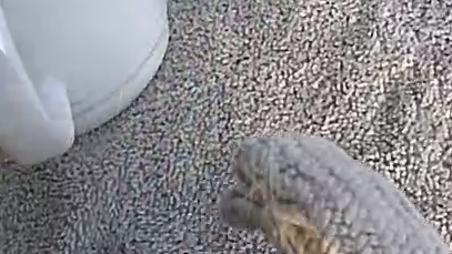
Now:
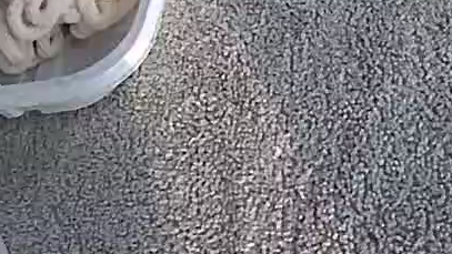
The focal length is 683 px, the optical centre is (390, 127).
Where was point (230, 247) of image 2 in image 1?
[369, 15]
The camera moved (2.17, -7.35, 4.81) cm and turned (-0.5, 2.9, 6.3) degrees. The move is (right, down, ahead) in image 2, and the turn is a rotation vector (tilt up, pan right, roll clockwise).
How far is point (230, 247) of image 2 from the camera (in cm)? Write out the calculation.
Match in image 1: (369, 15)
Lens distortion: too large to triangulate
Estimated depth ≈ 18.7 cm
